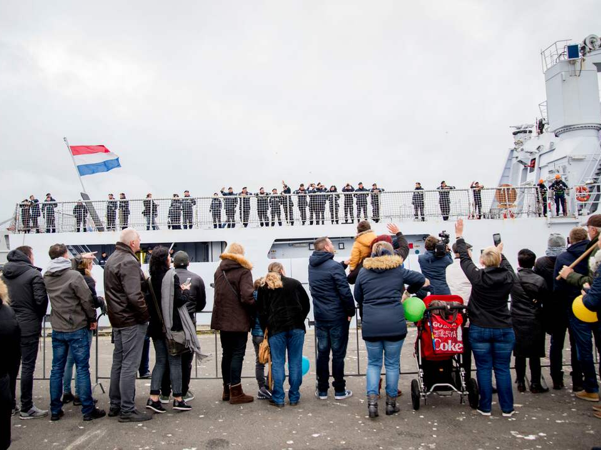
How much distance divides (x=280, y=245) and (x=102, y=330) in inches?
223

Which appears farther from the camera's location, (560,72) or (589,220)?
(560,72)

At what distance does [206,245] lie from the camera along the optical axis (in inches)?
548

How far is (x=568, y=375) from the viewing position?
6.27 meters

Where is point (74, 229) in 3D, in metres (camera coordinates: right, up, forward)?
(-7.13, -0.15, 13.46)

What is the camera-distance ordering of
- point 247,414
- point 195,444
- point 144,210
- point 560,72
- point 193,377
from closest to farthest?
point 195,444 < point 247,414 < point 193,377 < point 144,210 < point 560,72

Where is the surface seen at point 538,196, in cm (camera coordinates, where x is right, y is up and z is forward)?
(748, 90, 1409)

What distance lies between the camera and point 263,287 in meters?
5.08

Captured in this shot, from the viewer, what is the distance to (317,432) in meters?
4.26

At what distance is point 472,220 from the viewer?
44.9 ft

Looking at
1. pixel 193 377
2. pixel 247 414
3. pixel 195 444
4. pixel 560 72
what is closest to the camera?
pixel 195 444

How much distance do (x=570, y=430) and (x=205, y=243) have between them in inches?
446

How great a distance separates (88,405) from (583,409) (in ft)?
17.4

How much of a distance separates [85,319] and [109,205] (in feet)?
30.8

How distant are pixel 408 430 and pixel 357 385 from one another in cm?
154

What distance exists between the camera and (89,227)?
13471 millimetres

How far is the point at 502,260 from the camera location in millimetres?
5047

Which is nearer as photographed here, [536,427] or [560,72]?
[536,427]

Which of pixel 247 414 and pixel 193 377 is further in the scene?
pixel 193 377

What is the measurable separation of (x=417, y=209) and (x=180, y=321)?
1031 centimetres

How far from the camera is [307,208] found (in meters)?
13.4

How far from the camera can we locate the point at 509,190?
1530 centimetres

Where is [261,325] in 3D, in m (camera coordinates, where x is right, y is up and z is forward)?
(-0.47, -1.21, 5.18)
